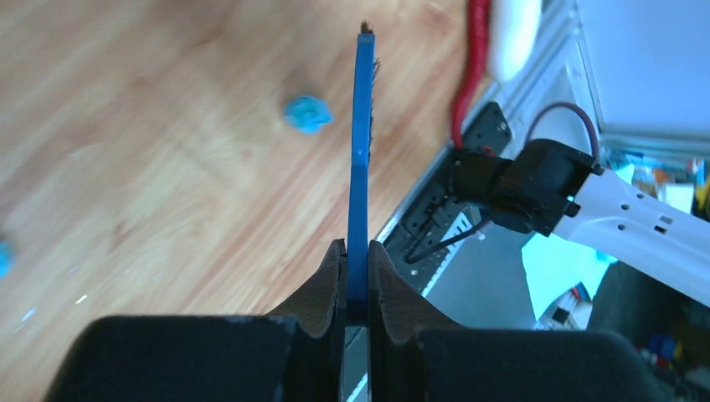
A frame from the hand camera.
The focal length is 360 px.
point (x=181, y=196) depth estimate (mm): 282
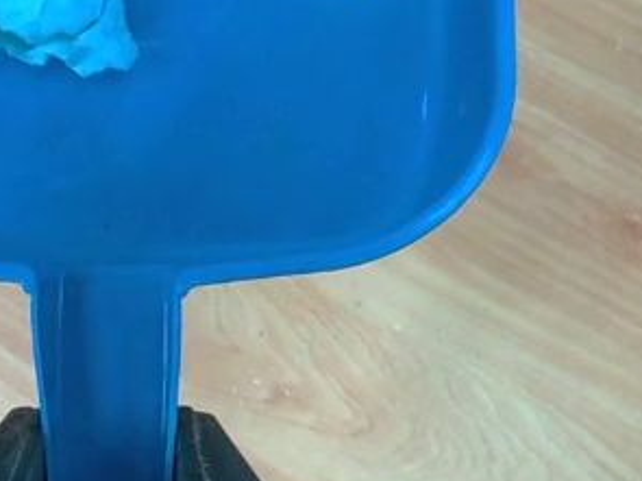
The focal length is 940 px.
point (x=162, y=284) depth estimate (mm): 130
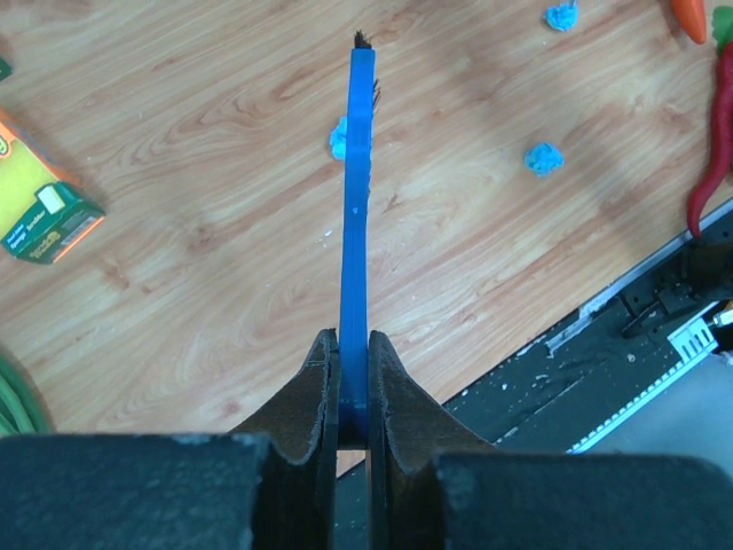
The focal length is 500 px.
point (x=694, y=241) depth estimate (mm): 567
